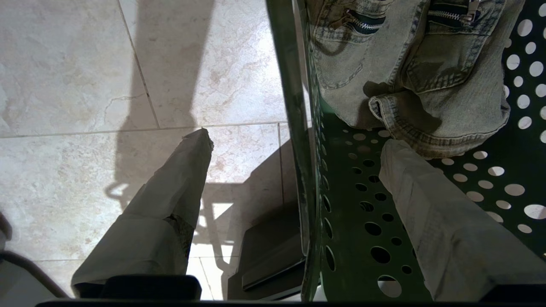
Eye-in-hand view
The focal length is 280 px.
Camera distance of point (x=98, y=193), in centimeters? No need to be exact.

57

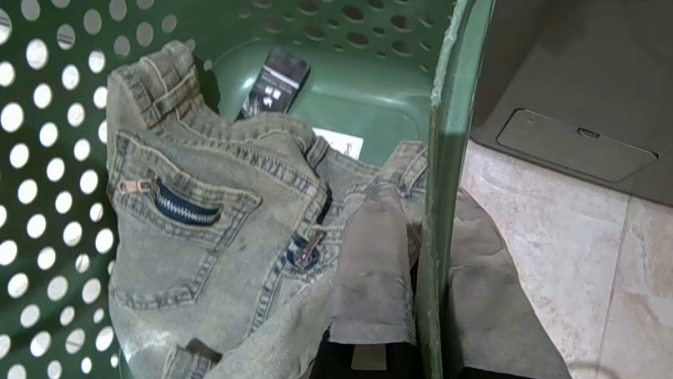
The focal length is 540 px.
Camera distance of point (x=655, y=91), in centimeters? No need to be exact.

48

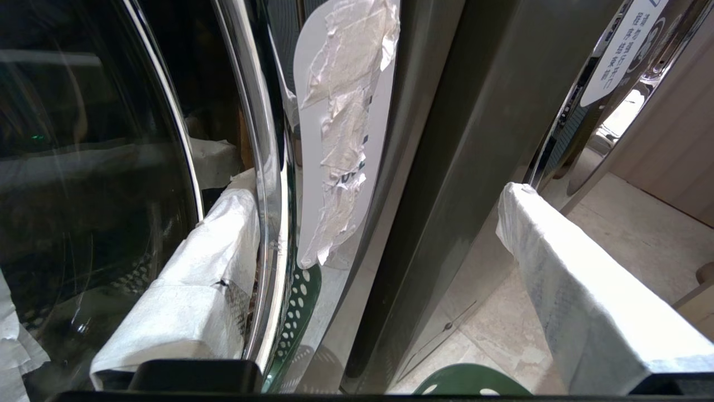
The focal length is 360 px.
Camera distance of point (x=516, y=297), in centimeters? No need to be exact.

89

